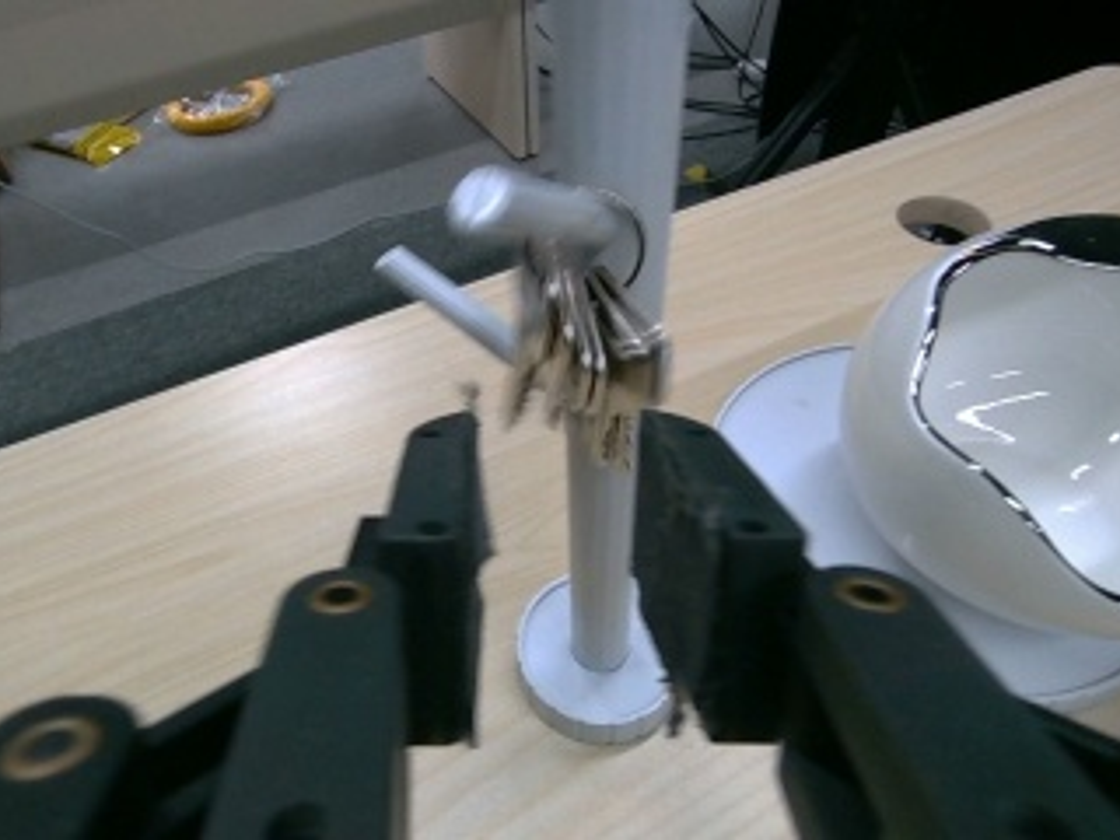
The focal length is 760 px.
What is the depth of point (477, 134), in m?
1.63
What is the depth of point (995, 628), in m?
0.26
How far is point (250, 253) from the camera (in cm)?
140.6
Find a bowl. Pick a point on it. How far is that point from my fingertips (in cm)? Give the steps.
Where the fingertips would meet: pixel (562, 470), depth ≈ 11.4 cm
Bowl: pixel (1041, 397), depth ≈ 27.6 cm
Forward = object depth - fingertip depth = 27.6 - 11.4 = 16.2 cm
Right of the fingertips ≈ 18.9 cm
Down from the fingertips ≈ -1.6 cm
Total distance = √(forward² + right² + down²) = √(16.2² + 18.9² + (-1.6)²) = 24.9 cm
